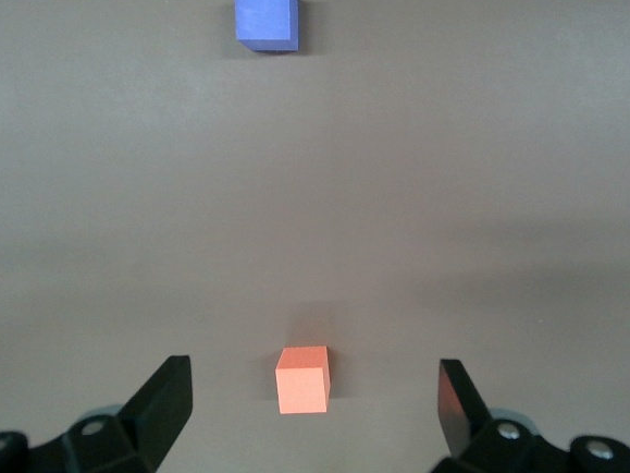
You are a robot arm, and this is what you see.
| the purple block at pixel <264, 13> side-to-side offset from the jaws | left by 73 millimeters |
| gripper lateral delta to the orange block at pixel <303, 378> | left by 41 millimeters |
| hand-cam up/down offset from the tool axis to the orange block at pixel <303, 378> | down by 190 millimeters |
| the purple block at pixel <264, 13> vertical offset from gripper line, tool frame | up by 238 millimeters |
